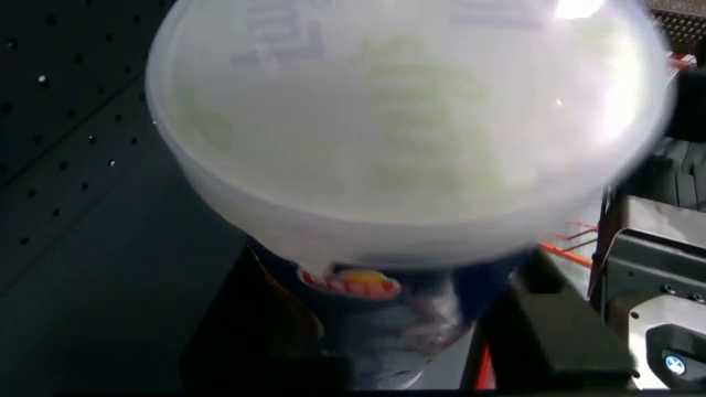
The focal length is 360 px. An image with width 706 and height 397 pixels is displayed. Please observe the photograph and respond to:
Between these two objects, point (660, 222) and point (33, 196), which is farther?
point (660, 222)

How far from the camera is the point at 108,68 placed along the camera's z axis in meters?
0.252

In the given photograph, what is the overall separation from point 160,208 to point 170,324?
3.42 inches

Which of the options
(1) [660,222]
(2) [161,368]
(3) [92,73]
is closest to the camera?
(2) [161,368]

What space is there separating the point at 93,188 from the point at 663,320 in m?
0.535

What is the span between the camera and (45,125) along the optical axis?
0.745 feet

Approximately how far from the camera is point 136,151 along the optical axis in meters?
0.295

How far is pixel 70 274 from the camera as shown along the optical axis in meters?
0.235

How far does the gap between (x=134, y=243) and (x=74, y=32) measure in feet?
0.441

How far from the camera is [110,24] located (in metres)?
0.241

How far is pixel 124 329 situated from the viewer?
8.68 inches

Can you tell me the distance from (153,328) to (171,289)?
2.5 centimetres

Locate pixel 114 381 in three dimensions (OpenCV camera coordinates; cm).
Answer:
(-13.4, 10.1, 20.7)

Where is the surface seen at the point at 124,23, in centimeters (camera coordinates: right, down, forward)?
(-15.5, -12.1, 25.0)

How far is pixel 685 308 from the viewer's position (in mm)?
382

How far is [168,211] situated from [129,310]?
0.239ft

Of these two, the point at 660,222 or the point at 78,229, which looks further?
the point at 660,222

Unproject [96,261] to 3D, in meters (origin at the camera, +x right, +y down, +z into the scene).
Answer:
(-0.168, 0.039, 0.241)

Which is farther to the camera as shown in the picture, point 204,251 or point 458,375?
point 204,251

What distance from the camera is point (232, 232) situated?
0.869 feet

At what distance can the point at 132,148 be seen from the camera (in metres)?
0.291

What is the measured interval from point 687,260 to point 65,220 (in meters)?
0.598

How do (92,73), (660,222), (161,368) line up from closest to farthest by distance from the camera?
1. (161,368)
2. (92,73)
3. (660,222)
